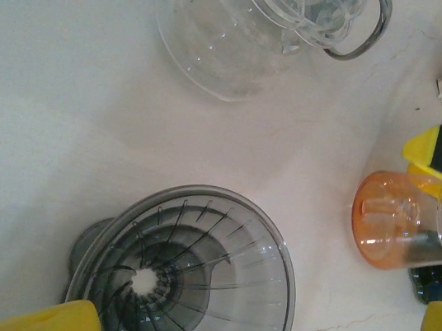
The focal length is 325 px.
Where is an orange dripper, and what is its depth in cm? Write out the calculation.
Position in the image: (399, 230)
Edges: (410, 173), (418, 266)
Span in pixels = sqrt((418 - 410)^2 + (266 - 173)^2) = 93 px
Physical span: about 9.2 cm
Distance = focal length * physical span / span in pixels = 325 * 9.2 / 93 = 32.2 cm
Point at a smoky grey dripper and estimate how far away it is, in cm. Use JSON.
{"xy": [181, 288], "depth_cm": 20.0}
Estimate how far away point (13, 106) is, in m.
0.168
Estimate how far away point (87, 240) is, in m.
0.181
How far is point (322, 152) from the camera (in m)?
0.308
